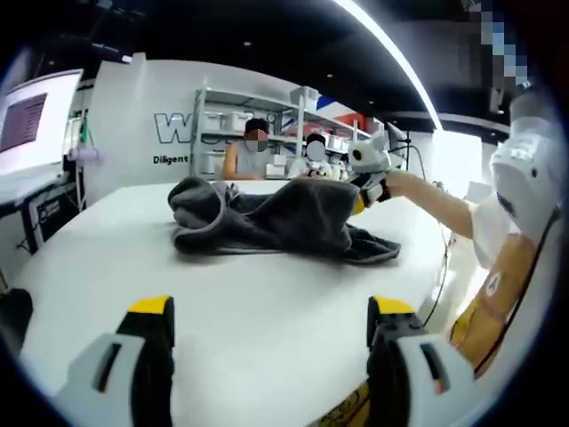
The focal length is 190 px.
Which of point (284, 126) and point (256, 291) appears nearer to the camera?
point (256, 291)

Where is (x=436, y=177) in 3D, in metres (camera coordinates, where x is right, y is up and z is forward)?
(4.525, 1.073, 3.982)

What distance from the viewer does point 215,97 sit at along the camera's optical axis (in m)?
2.06

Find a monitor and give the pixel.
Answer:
(36, 124)

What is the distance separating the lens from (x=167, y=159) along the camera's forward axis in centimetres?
216.4

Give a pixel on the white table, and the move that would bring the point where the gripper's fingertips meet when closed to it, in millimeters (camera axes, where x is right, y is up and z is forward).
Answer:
[249,329], offset (-23, -45, 9)

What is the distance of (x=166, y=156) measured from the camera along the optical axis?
214.3cm

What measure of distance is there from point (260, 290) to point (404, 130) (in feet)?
21.18

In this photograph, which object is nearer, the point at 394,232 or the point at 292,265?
the point at 292,265

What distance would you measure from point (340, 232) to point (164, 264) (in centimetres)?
25.0

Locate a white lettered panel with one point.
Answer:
[142, 133]

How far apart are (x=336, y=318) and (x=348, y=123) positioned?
4.99 metres

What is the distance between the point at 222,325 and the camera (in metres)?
0.13

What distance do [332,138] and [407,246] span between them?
3.62 metres

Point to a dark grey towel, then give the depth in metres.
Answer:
(267, 222), 0.319 metres

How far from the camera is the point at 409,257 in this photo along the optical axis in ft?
0.89

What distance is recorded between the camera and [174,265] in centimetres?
21.1

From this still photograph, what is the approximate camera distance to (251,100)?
2271 mm

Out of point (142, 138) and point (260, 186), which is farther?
point (142, 138)

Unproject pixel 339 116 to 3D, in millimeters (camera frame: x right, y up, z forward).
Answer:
(1417, 2354, 3952)

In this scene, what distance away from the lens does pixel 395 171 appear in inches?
12.40
